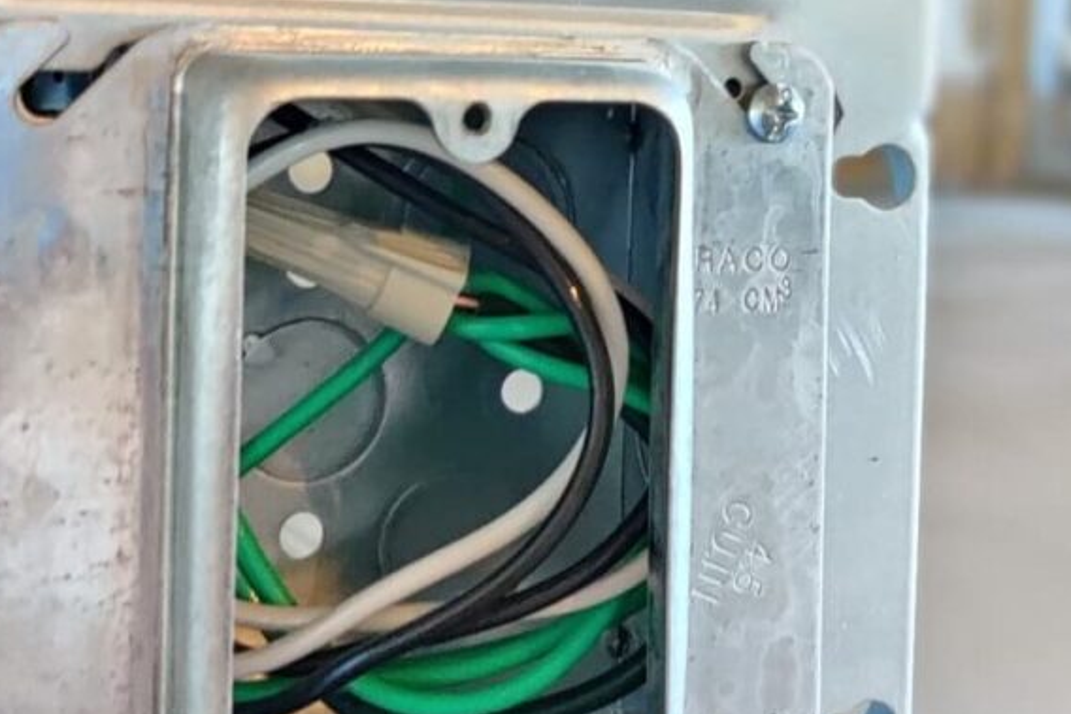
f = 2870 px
Check the length of the wire connector. Give it in cm. No need to be exact. Digits only.
3
Compute the depth of the wire connector in camera coordinates. Give it in cm. No need to be exact. Digits only.
34
